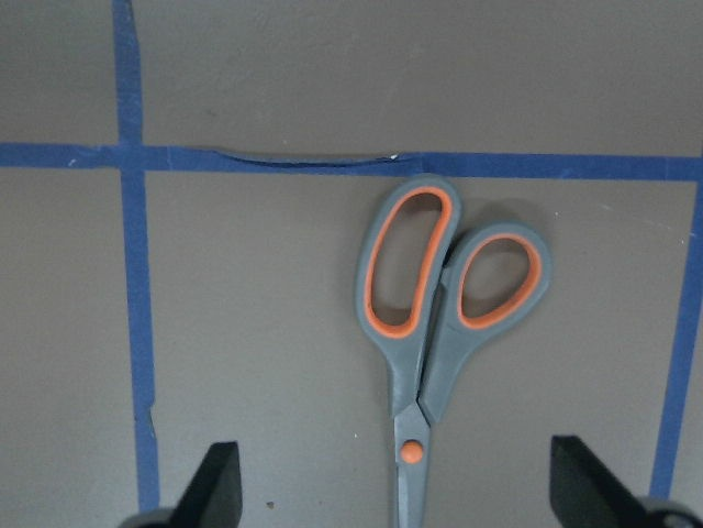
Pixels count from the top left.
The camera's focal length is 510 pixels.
Can you tell me whether point 185,510 or point 436,461 is closer to the camera? point 185,510
Does the gap between the lens and point 240,113 exceed 40 centimeters? no
So how far away from us is point 681,191 in this picture (cm)? Just the number. 21.1
Where along the depth axis is point 432,293, counting from the camera (cm)? Just the number. 20.9
Depth reading at point 588,119 (cm)? Just the number. 20.5
What's the distance to point 365,306 from the camera position (cm)? Just the number. 21.3
